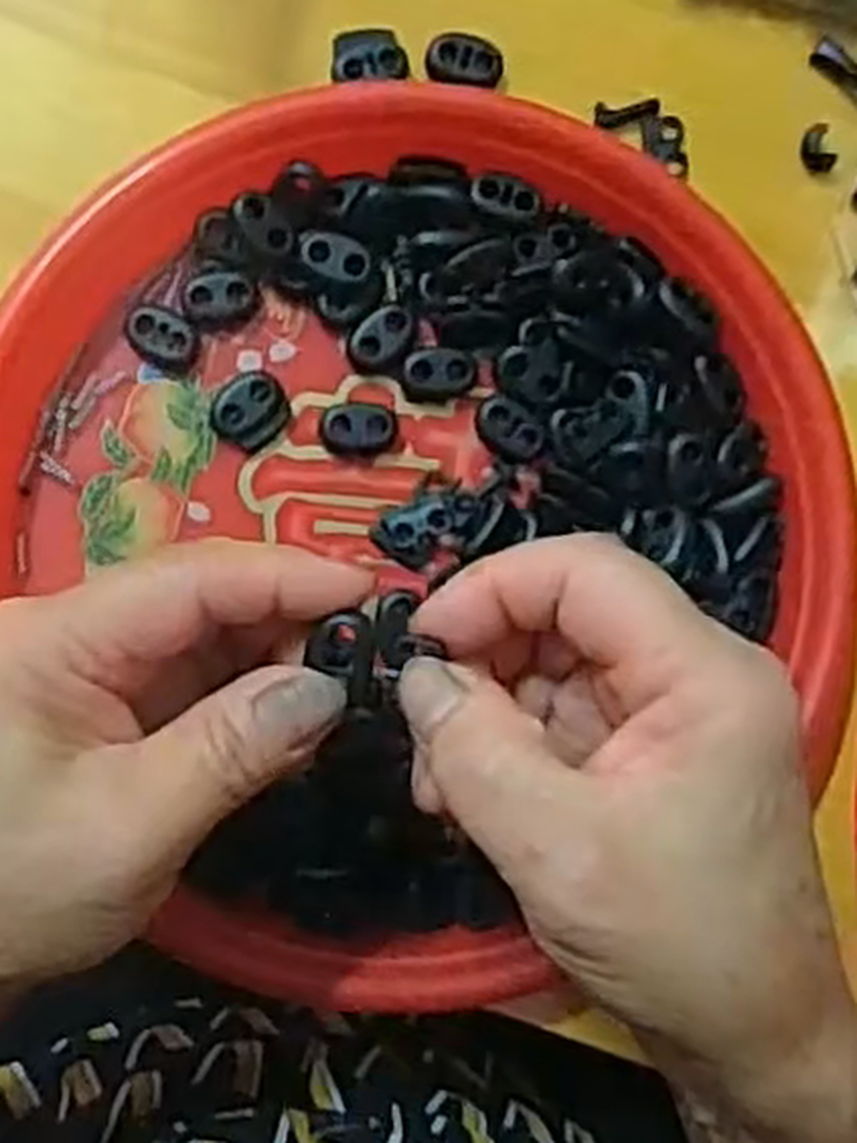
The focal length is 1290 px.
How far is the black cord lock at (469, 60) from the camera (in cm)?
36.3
